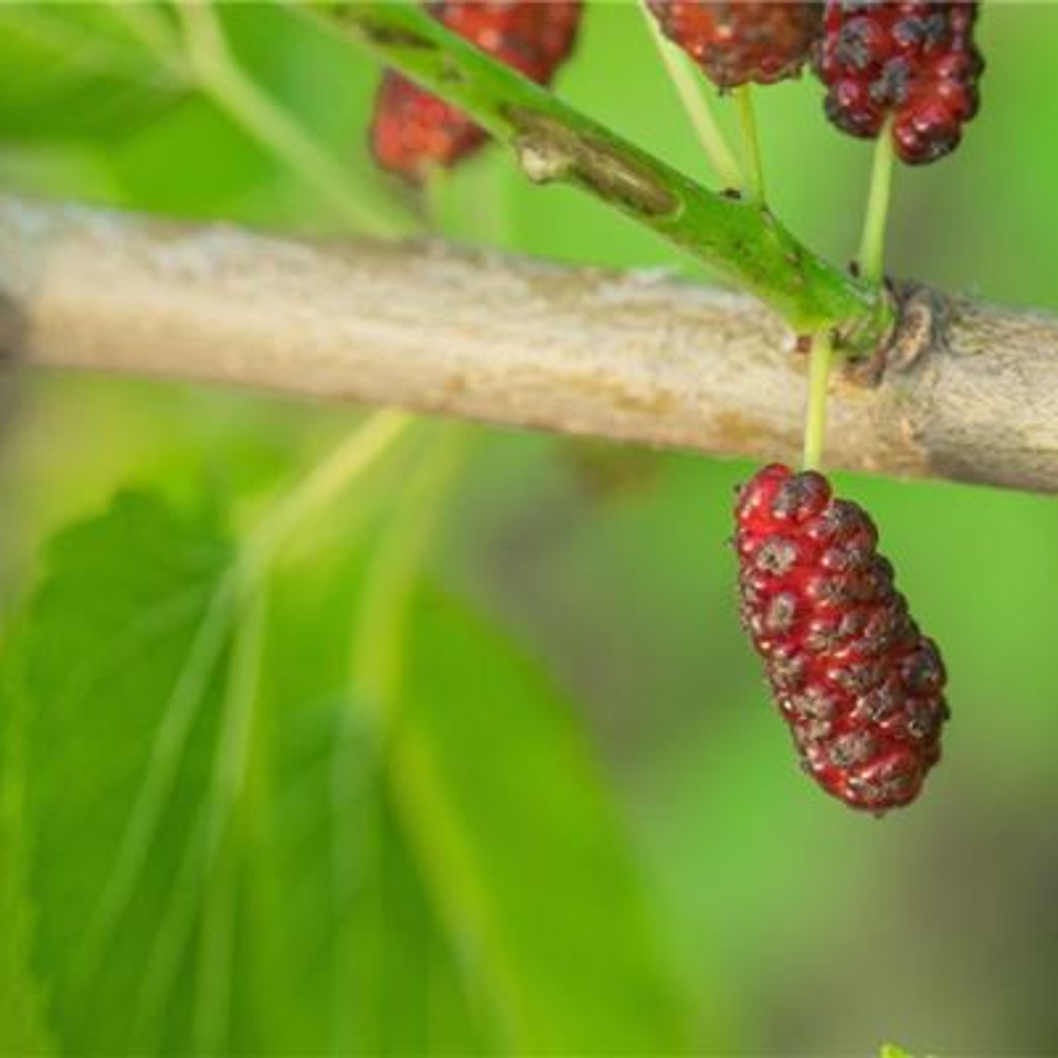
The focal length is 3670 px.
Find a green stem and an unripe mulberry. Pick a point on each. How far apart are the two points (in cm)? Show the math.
Green stem: at (321, 488), depth: about 33.1 cm
Unripe mulberry: at (837, 641), depth: about 24.4 cm
Gap across the image: about 4.6 cm
Depth gap = 33.1 - 24.4 = 8.7 cm
Total distance = sqrt(gap across the image^2 + depth gap^2) = sqrt(4.6^2 + 8.7^2) = 9.8 cm
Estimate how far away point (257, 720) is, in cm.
34.5
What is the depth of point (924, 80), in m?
0.258
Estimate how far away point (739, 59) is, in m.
0.241
